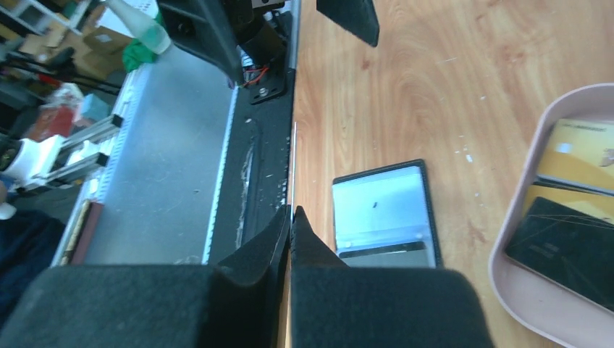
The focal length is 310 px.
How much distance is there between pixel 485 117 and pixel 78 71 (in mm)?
3631

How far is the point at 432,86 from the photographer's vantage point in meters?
0.36

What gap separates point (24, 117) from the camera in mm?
3560

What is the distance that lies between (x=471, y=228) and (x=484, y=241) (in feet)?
0.05

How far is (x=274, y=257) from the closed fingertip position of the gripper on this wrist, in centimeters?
6.4

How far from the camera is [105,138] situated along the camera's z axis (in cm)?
78.1

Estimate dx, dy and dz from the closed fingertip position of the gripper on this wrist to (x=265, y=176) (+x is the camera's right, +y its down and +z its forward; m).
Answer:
(-0.048, -0.013, 0.285)

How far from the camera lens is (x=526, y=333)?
0.23 m

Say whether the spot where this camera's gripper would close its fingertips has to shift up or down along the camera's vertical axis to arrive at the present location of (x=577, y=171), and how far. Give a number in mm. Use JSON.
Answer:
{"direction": "up", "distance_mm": 20}

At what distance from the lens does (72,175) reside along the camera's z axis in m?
0.76

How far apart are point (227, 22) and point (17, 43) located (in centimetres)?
493.7

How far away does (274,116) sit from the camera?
0.48 meters

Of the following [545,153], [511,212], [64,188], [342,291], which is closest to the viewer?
[342,291]

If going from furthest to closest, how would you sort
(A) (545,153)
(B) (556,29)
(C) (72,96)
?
(C) (72,96) > (B) (556,29) > (A) (545,153)

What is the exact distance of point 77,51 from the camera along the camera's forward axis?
3.05 m

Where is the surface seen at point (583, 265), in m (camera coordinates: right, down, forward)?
(0.195, 0.065, 0.215)

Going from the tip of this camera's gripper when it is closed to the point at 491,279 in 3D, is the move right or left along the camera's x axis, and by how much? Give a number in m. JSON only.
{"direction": "right", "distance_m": 0.138}

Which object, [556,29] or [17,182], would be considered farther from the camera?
[17,182]

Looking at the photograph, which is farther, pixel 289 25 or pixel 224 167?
pixel 289 25

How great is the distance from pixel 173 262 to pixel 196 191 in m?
0.11

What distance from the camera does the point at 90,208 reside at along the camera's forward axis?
0.60 m

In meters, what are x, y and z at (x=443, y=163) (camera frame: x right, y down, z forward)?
(0.140, -0.009, 0.313)

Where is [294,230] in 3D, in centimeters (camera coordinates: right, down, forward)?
(-0.3, 2.0, 10.9)

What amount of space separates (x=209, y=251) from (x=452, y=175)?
319 mm

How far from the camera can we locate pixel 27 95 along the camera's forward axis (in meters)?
3.78

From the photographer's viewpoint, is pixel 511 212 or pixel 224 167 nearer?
pixel 511 212

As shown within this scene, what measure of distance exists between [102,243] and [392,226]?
0.54 meters
